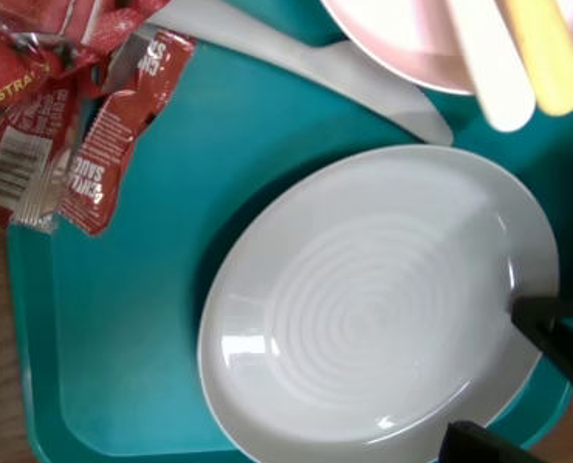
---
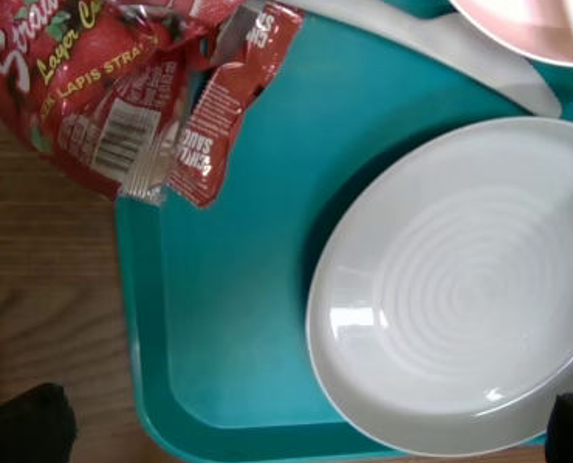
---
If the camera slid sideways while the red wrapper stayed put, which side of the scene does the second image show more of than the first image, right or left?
left
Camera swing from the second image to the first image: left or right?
right
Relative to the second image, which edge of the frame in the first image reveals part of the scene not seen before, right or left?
right
